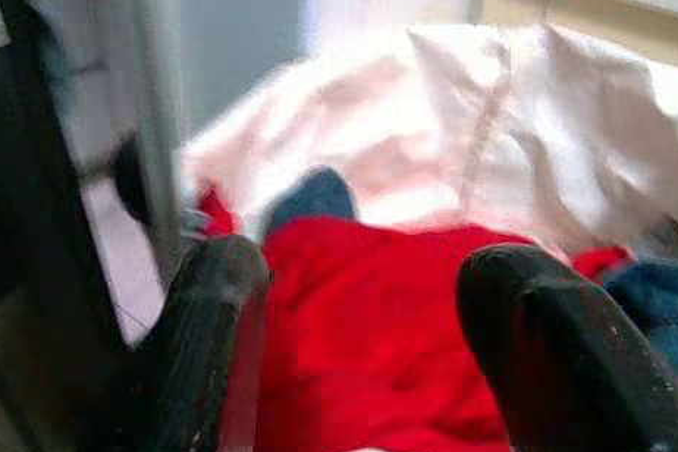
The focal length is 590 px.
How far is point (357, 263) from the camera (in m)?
0.335
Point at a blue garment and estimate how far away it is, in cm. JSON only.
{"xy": [323, 194], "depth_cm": 39.2}
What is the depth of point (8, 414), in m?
0.617
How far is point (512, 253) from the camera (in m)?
0.091
